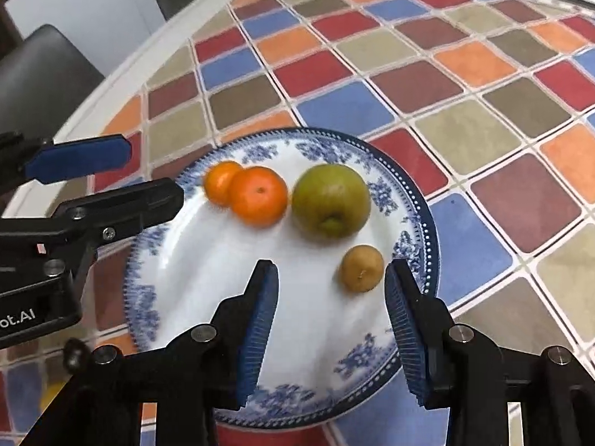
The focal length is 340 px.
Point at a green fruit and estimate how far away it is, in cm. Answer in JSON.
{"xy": [330, 199], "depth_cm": 19.4}
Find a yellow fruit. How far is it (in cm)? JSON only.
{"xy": [361, 269], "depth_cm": 18.6}
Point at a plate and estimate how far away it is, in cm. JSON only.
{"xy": [330, 352], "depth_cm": 17.7}
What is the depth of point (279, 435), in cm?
15.3
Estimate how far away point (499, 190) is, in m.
0.227
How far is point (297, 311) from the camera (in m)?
0.197
